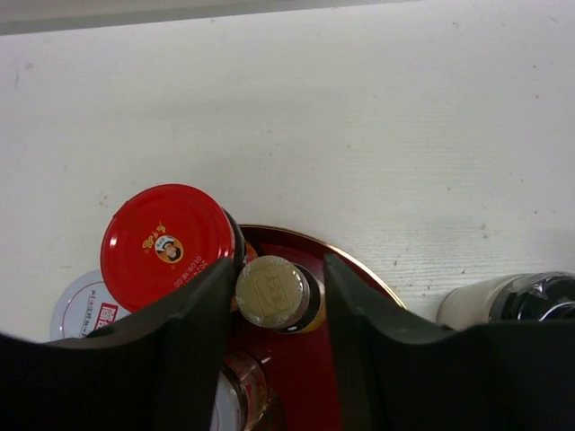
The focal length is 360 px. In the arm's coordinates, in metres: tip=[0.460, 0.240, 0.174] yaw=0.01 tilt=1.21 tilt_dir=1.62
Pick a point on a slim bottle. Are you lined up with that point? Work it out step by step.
Slim bottle: pixel (273, 292)
Spot straight below the gripper: (277, 264)
Offset right in the image ~ -0.001 m
Offset up in the image ~ -0.013 m
Image right, in the arm's axes = (cos(yaw), sin(yaw)) = (cos(0.01), sin(0.01)) = (1.000, 0.010)
Image up, in the arm's axes = (-sin(yaw), cos(yaw)) = (-0.010, 1.000)
Move = offset right * image right + offset up * image up = -0.001 * (1.000, 0.010) + (-0.013) * (-0.010, 1.000) = (-0.001, -0.013) m
Goal = tip + move = (0.460, 0.240) + (-0.001, -0.013) = (0.459, 0.227) m
Distance to move = sqrt((-0.001)**2 + (-0.013)**2) = 0.013 m
Lined up (within 0.02 m)? 0.013 < 0.02, so yes
